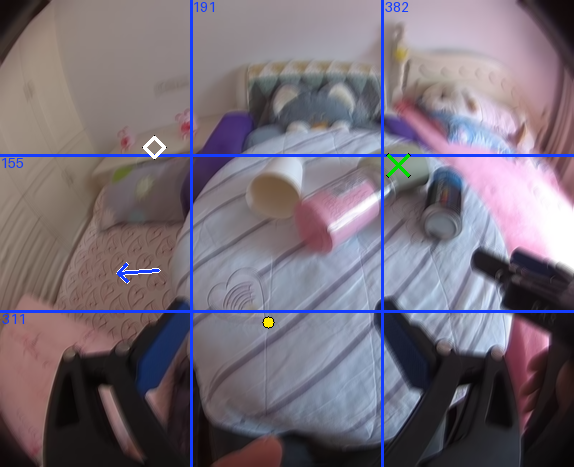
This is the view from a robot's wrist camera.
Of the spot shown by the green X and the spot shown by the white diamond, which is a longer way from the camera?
The spot shown by the white diamond
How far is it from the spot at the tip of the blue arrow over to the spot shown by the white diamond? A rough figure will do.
73cm
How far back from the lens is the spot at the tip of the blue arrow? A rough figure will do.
77cm
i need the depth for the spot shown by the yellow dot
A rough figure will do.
22cm
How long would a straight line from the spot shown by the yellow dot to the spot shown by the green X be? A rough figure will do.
27cm
